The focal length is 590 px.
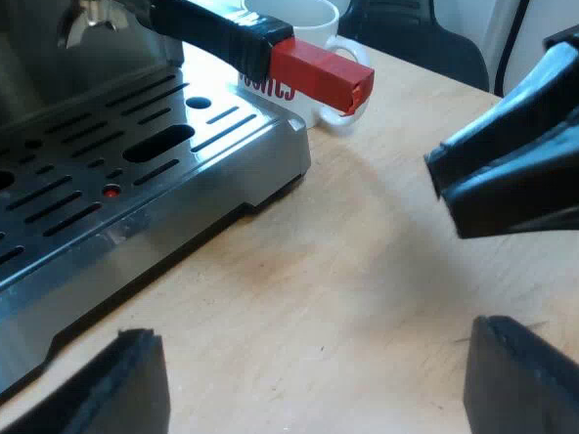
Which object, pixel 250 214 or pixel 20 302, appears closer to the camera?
pixel 20 302

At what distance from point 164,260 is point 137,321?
0.048 m

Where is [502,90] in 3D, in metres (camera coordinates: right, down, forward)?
(0.502, -0.299, 1.412)

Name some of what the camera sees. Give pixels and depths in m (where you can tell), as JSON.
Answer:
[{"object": "white mug", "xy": [291, 21]}, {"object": "dark chair", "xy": [409, 35], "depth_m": 1.102}, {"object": "wooden table", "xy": [350, 280], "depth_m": 0.390}, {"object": "drip tray", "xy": [125, 172], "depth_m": 0.360}]

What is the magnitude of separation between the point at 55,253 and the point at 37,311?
31mm

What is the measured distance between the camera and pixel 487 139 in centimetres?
25.3

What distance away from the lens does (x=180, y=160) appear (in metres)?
0.376

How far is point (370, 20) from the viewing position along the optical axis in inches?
43.88

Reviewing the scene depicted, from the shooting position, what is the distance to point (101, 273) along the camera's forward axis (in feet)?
1.033

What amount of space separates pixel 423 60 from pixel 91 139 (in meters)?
0.812

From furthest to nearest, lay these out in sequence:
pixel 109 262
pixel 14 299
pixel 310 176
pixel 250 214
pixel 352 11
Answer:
pixel 352 11 → pixel 310 176 → pixel 250 214 → pixel 109 262 → pixel 14 299

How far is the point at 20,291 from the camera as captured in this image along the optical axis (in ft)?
0.935

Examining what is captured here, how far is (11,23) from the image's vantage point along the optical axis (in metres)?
0.354

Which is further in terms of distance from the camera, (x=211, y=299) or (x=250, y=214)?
(x=250, y=214)

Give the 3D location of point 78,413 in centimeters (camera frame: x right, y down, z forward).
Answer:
(-3.0, 2.8, 8.4)

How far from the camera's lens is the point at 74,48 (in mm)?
398

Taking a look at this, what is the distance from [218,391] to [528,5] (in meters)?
1.247

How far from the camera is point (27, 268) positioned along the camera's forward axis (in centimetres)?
29.3
